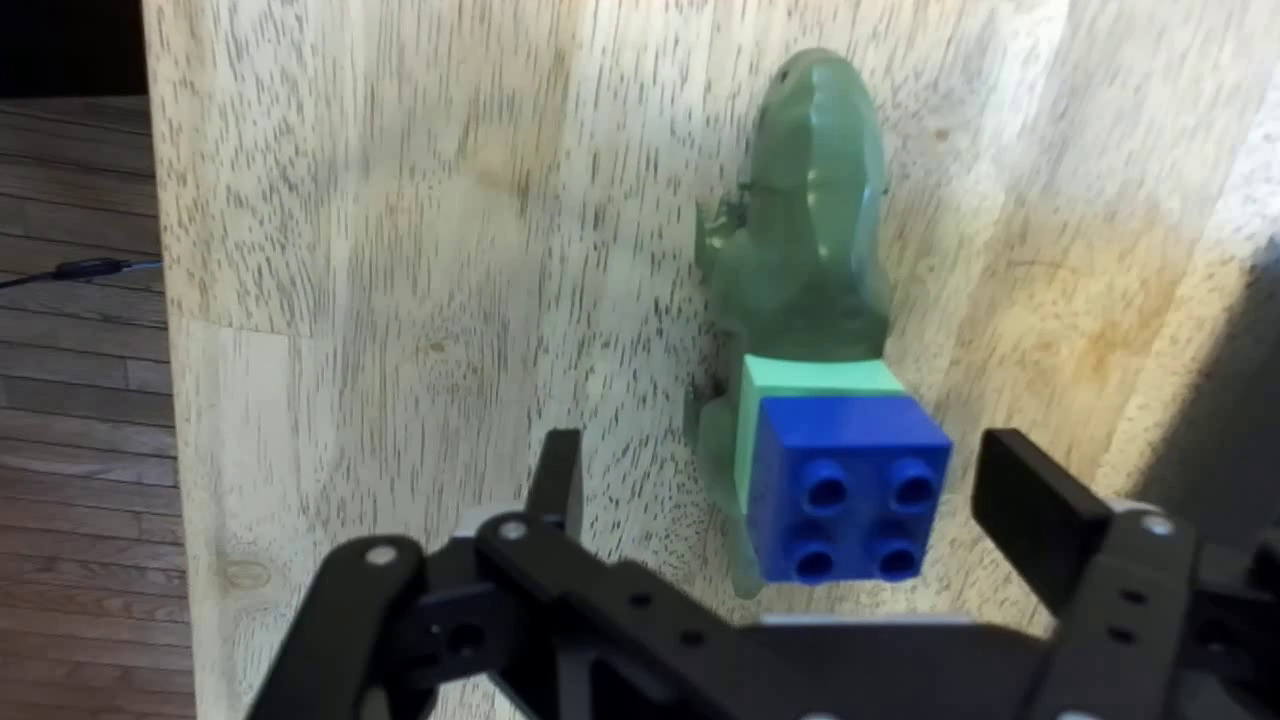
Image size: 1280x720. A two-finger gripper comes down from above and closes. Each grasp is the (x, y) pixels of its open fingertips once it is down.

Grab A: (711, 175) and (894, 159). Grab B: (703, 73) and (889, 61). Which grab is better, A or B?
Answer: A

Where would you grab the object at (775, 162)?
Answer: [[644, 410], [987, 314]]

